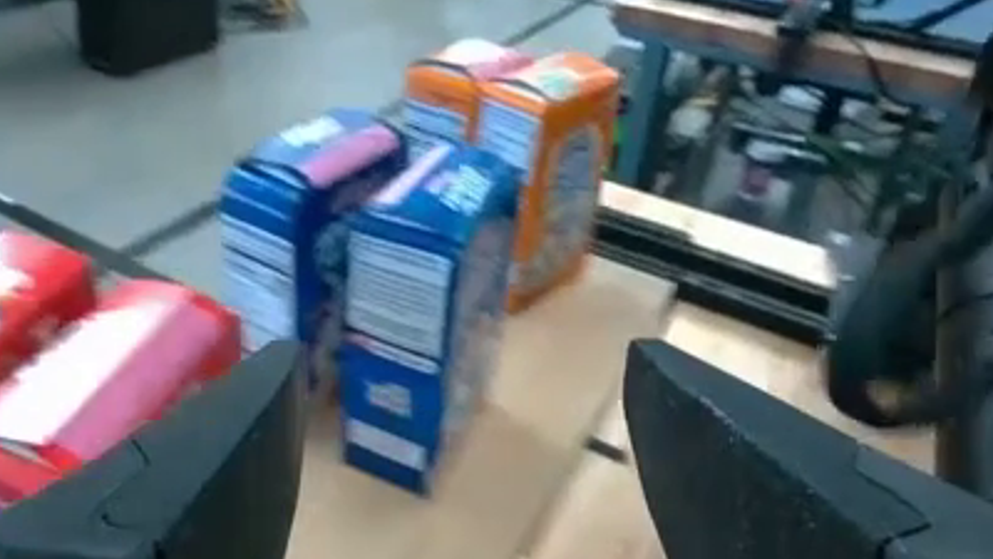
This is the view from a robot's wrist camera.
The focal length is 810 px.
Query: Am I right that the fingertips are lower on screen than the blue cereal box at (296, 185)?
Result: Yep.
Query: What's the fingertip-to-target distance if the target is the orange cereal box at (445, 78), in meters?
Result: The orange cereal box at (445, 78) sits 0.32 m from the gripper's fingertips.
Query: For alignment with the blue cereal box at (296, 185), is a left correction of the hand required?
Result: yep
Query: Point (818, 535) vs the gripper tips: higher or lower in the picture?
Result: In the picture, point (818, 535) appears lower than the gripper tips.
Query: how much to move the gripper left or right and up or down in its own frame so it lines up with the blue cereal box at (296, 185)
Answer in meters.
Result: The sideways and vertical offset from the gripper's axis to the blue cereal box at (296, 185) is 0.05 m left and 0.03 m down.
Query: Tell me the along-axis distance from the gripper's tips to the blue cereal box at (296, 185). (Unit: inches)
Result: The forward distance from the fingertips along the gripper's axis to the blue cereal box at (296, 185) is 7 in.
